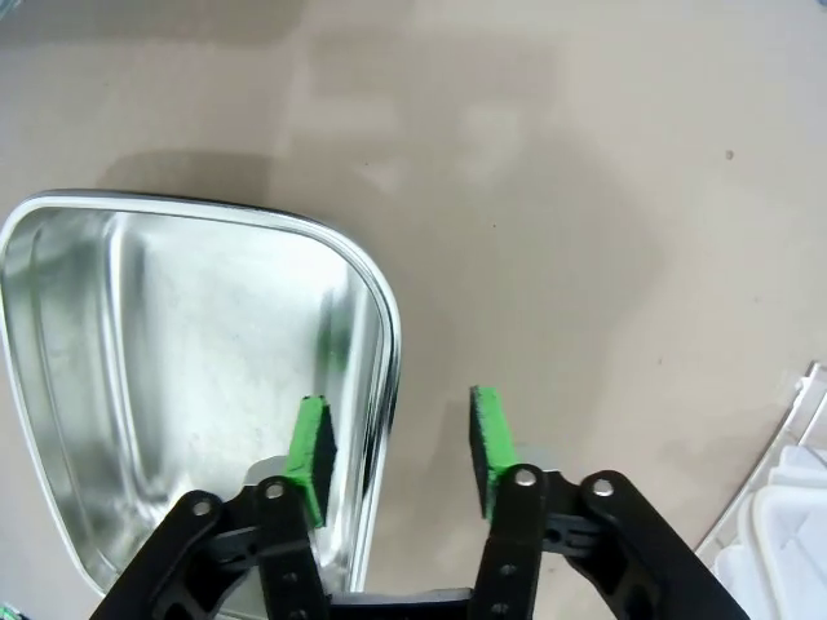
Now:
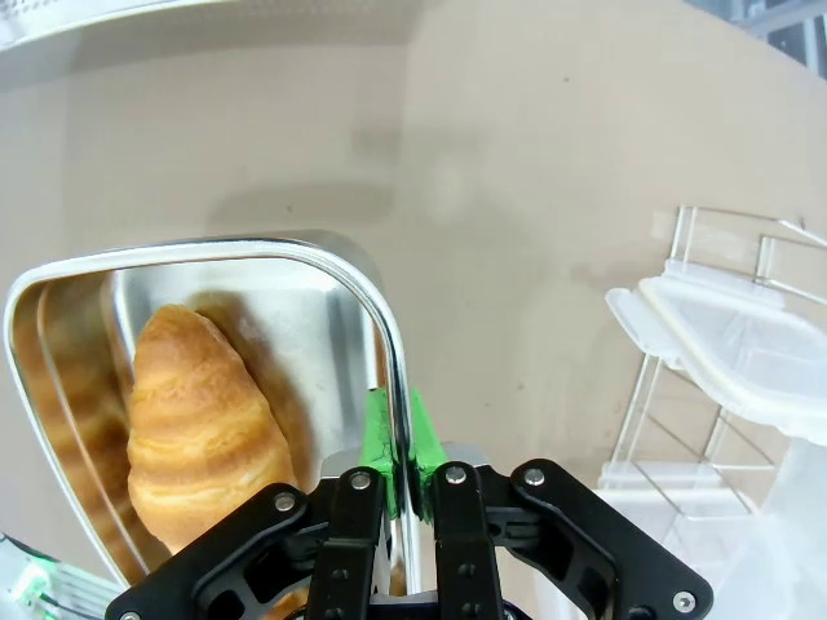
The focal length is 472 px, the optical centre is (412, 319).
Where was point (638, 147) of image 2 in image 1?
[795, 278]
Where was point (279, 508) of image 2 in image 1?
on the gripper
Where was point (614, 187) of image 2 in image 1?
[750, 336]
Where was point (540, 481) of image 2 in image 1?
on the gripper
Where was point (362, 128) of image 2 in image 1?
[366, 195]
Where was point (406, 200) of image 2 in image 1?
[432, 334]
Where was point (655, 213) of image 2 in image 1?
[785, 372]
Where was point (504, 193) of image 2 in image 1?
[597, 336]
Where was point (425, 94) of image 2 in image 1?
[494, 144]
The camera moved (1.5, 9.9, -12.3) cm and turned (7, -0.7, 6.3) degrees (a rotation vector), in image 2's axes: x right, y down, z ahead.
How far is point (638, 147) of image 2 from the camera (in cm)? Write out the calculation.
Same point in image 1: (795, 278)
Lens distortion: too large to triangulate
Depth: about 28.0 cm
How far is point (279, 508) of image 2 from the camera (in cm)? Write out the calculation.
Same point in image 1: it moves with the camera, so can't triangulate
Depth: about 9.7 cm
